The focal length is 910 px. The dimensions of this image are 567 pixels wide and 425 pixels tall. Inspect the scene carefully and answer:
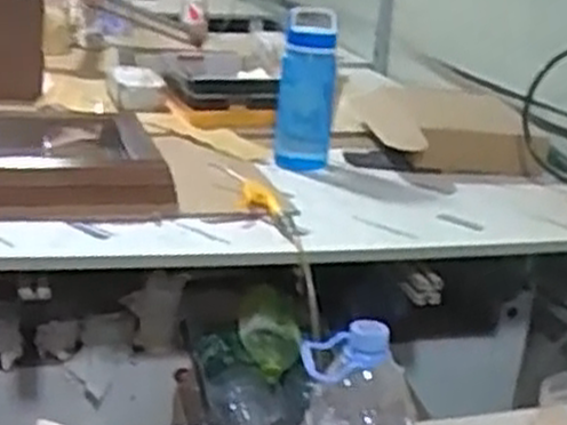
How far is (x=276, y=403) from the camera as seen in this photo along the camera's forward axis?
1.599m

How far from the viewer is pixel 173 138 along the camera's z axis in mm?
1879

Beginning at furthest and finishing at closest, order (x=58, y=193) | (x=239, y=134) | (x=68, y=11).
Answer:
(x=68, y=11)
(x=239, y=134)
(x=58, y=193)

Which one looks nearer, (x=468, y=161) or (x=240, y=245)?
(x=240, y=245)

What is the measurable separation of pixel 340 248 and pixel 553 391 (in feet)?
1.840

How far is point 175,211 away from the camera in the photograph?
1.404 meters

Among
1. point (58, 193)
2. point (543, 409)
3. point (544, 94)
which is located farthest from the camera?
point (544, 94)

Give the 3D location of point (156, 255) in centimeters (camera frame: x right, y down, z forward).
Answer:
(-18.0, 6.1, 128.1)

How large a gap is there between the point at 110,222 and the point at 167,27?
5.126 ft

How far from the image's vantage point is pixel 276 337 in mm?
1515

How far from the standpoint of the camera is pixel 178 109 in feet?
6.451

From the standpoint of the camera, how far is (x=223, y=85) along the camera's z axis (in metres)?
1.975

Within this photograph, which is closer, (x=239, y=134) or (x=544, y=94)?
(x=544, y=94)

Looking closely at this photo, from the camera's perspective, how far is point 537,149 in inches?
69.35

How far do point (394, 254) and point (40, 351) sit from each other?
2.359 ft

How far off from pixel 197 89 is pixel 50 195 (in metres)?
0.638

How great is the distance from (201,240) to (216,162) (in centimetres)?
41.6

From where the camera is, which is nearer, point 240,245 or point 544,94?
point 240,245

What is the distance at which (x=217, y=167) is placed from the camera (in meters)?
1.667

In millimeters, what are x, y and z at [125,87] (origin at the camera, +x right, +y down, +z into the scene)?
(-354, -280, 2026)

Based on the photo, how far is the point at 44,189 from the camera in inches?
55.24

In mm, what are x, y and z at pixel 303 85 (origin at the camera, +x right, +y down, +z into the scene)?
(37, -237, 1689)

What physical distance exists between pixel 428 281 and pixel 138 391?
61.1 cm
